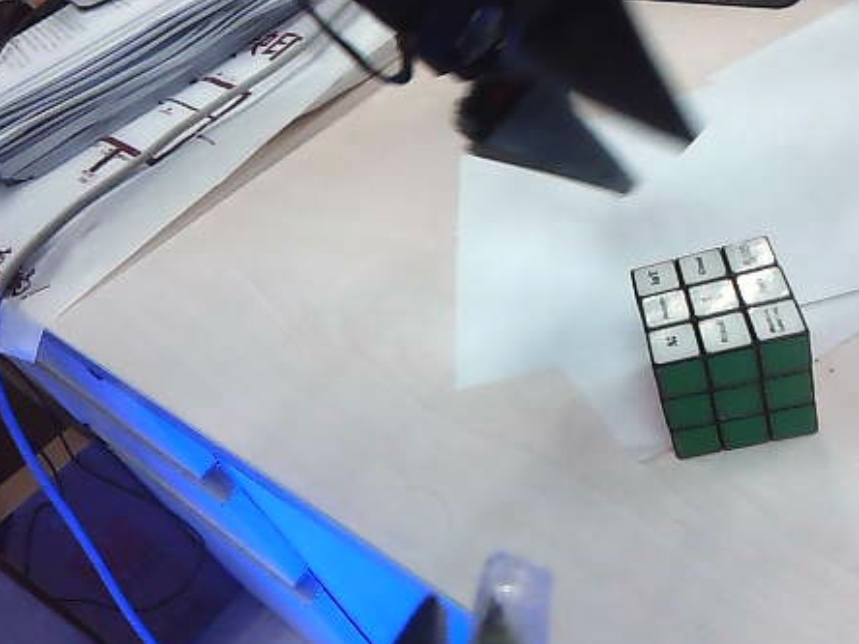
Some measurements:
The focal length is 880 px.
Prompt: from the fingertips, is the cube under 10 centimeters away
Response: No

